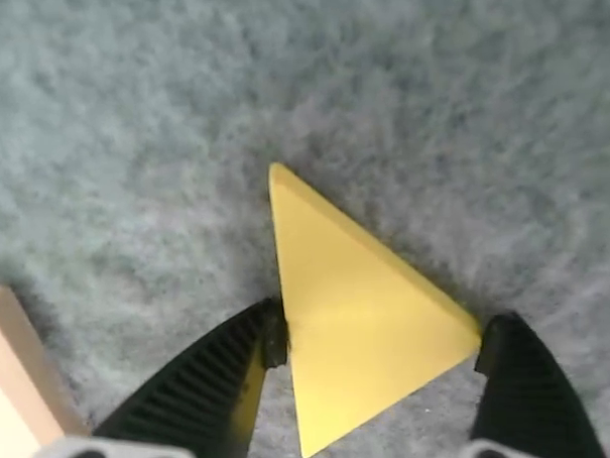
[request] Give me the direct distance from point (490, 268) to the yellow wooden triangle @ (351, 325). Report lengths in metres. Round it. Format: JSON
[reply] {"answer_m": 0.03}
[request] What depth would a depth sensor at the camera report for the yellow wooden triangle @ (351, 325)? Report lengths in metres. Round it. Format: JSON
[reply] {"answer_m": 0.11}
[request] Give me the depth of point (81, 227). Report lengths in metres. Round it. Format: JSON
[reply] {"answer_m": 0.10}
